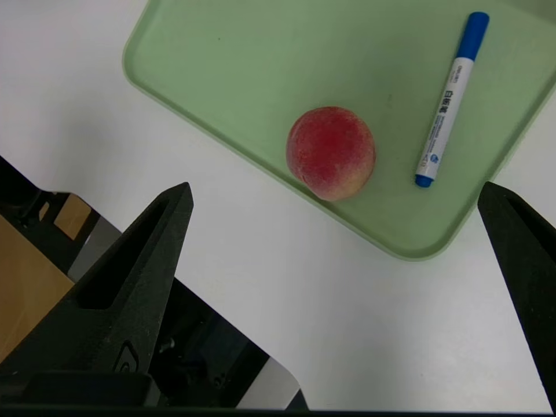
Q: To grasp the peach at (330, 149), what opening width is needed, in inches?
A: 2.8 inches
